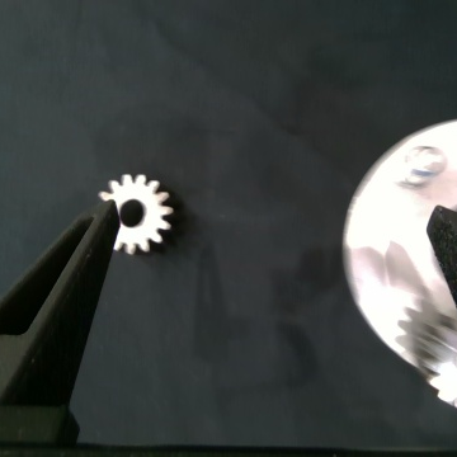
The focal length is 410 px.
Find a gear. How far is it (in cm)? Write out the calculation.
Location: (133, 189)
Opposite edges: (128, 175), (149, 251)
Size in pixels = sqrt((149 - 128)^2 + (251 - 175)^2) = 79 px
Physical size ≈ 4.1 cm
Depth = focal length * physical size / size in pixels = 410 * 4.1 / 79 = 21.3 cm
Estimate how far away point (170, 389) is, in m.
0.227
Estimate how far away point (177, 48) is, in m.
0.241
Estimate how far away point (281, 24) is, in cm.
23.4
